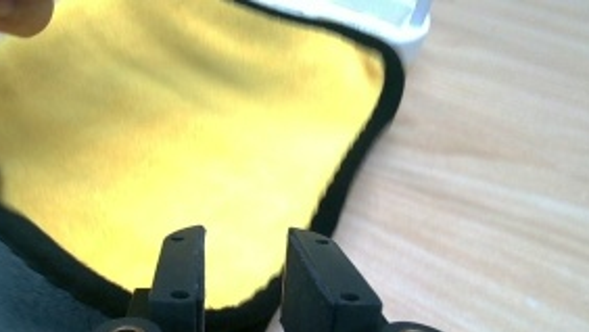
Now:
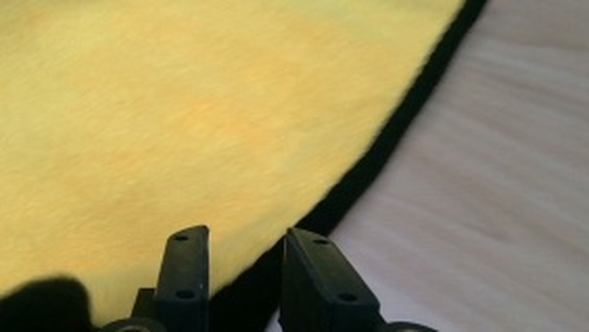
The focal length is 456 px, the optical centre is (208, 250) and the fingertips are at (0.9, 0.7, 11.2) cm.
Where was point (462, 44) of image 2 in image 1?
[372, 150]
